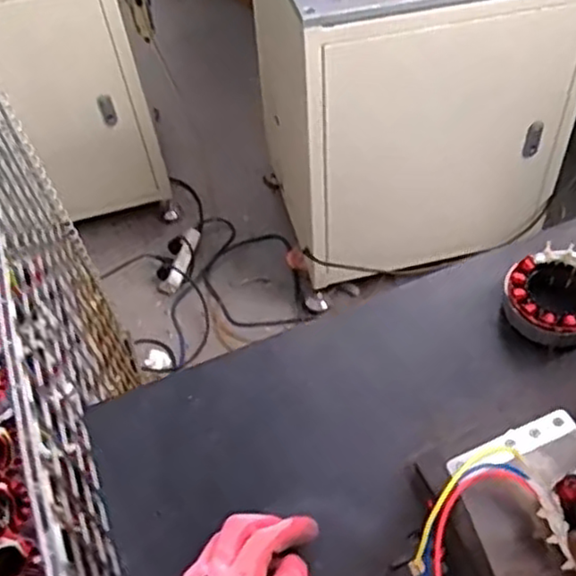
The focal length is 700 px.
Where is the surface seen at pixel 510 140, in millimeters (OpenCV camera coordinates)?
(433, -287, 1335)

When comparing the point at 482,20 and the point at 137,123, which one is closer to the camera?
the point at 482,20

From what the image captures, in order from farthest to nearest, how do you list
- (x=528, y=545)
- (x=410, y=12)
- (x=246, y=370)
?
1. (x=410, y=12)
2. (x=246, y=370)
3. (x=528, y=545)

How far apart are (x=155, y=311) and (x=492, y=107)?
2.887 ft

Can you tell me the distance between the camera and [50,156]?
1.593 m

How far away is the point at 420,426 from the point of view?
1.890 feet

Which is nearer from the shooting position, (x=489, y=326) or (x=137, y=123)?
(x=489, y=326)

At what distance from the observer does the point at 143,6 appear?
4.691 ft

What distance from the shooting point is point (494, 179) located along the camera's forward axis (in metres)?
1.395

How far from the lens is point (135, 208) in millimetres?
1792

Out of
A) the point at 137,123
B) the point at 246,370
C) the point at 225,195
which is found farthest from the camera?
the point at 225,195

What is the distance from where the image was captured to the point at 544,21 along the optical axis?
3.787 ft

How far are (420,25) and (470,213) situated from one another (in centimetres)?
46.3

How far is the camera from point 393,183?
1394 millimetres

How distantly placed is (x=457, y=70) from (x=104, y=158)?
84.8 centimetres

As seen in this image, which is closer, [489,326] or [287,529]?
[287,529]

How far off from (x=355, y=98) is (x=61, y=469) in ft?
2.703

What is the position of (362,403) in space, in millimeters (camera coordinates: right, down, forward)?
(63, 96, 592)

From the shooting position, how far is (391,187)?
1399mm

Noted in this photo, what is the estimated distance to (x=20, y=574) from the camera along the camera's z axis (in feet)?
3.141

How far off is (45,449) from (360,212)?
0.926 m

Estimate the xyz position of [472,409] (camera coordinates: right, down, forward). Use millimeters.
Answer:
(152, 99, 578)

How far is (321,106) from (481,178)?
0.397 m
